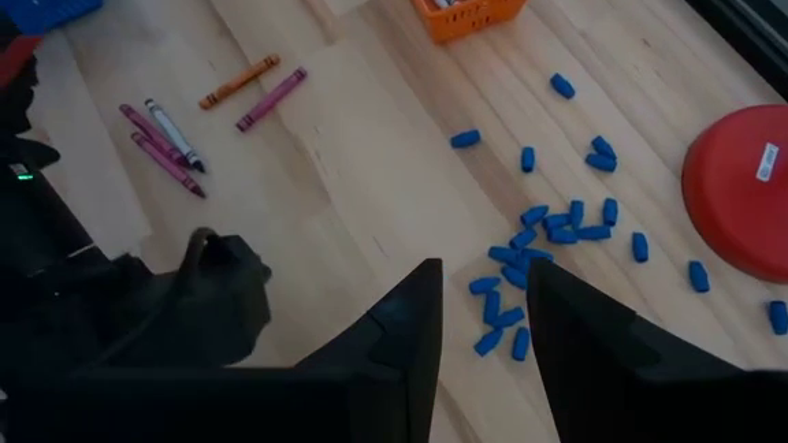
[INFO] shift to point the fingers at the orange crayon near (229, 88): 20 centimetres left; 1 centimetre up
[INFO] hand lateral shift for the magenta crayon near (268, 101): 16 centimetres left
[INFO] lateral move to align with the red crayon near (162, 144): 25 centimetres left
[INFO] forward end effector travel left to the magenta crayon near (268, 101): 30 centimetres
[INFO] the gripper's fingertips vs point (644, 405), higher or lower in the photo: higher
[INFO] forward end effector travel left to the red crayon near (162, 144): 28 centimetres
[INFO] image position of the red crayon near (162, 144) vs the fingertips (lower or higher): higher
